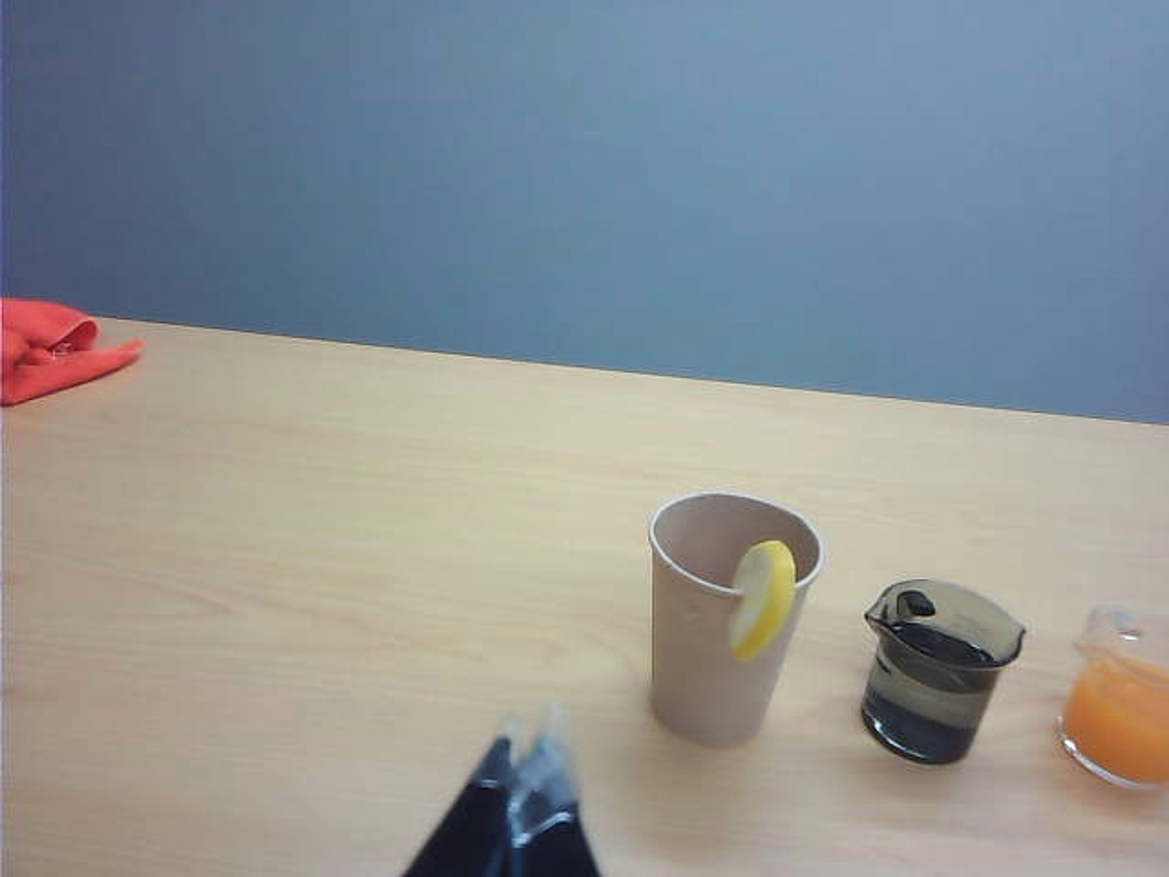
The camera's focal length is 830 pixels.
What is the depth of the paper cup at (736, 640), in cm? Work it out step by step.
Real size ≈ 10.8 cm
Edge pixels: (736, 496), (736, 742)
Size in pixels = 742 − 496 = 246 px
Depth = focal length × real size ÷ size in pixels = 830 × 10.8 ÷ 246 = 36.4 cm
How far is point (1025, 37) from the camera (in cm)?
61.3
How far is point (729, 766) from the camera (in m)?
0.358
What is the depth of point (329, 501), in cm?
52.2
